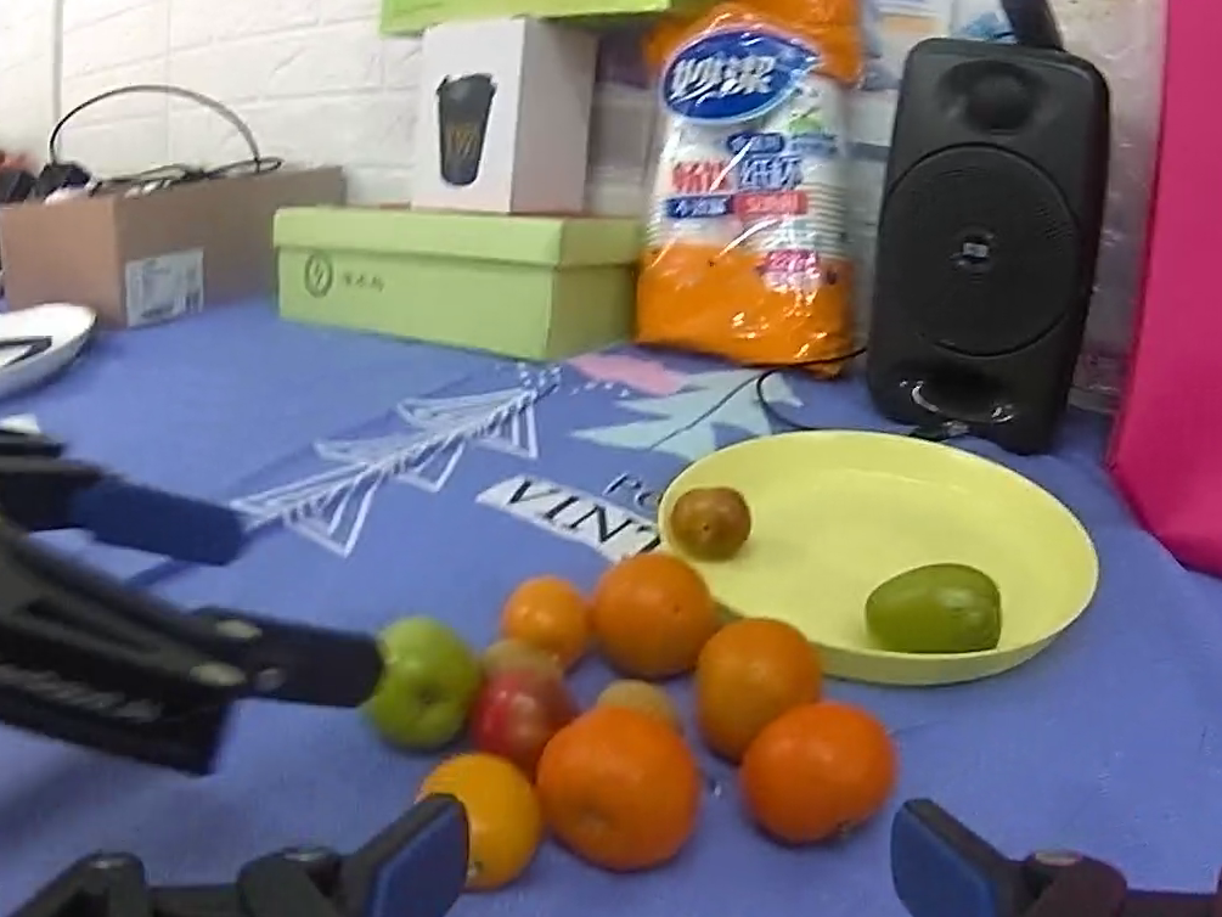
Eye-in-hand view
Q: The green fruit at [940, 608] stays where it is. Does the brownish fruit at [710, 521] need to be moved left or right to reach it?
A: Right
Q: Up or down in the image: which way must the yellow plate at [851, 510] move to reach the orange at [615, 774]?
A: Down
Q: Quick one: the orange at [615, 774] wider than 30 mm? True or false?
A: True
Q: To end up at the yellow plate at [851, 510], does the orange at [615, 774] have to move farther from the camera or closer to it?
A: Farther
